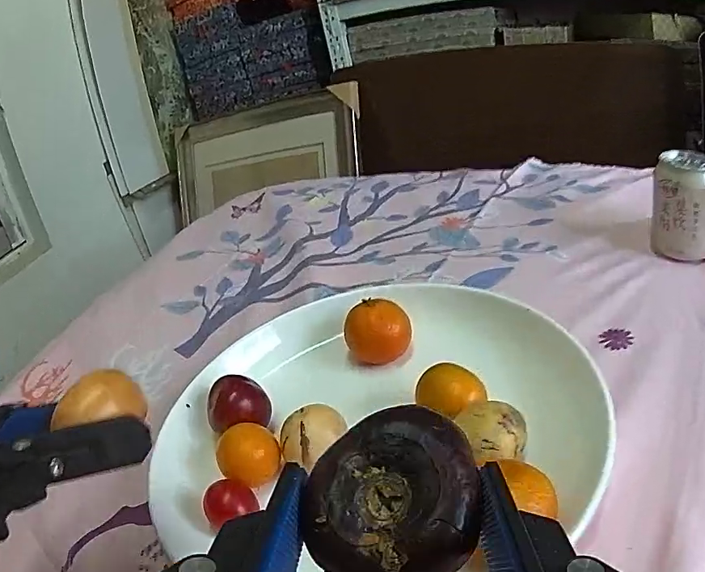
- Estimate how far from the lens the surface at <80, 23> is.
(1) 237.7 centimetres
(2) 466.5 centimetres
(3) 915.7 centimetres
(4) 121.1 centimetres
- 4
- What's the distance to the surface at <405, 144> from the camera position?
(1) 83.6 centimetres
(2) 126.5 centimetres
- 2
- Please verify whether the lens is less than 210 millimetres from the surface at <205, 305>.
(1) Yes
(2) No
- 2
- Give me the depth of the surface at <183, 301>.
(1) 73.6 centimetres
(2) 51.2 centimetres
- 2
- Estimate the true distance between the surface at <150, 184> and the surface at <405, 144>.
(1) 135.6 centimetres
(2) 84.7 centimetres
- 2
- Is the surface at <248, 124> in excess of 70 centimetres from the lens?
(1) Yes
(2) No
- 1
